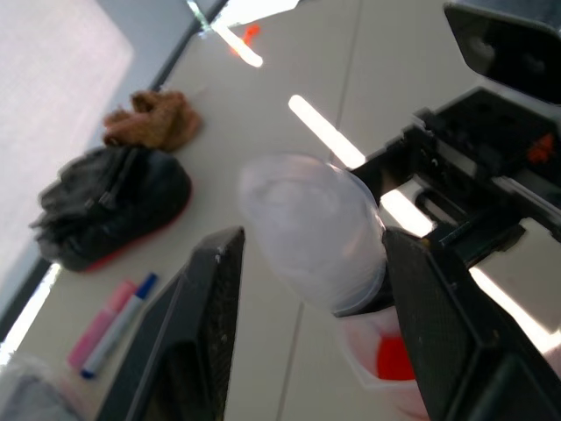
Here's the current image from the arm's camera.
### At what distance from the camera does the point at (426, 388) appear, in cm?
Looks like 7.9 centimetres.

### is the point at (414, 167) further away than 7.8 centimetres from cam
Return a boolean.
true

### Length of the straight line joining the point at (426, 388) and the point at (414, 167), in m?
0.109 metres or so.

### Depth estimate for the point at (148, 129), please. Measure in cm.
It's about 52.2 centimetres away.

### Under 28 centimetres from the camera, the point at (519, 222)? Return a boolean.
true

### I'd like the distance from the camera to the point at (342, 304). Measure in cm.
Somewhere near 11.6 centimetres.

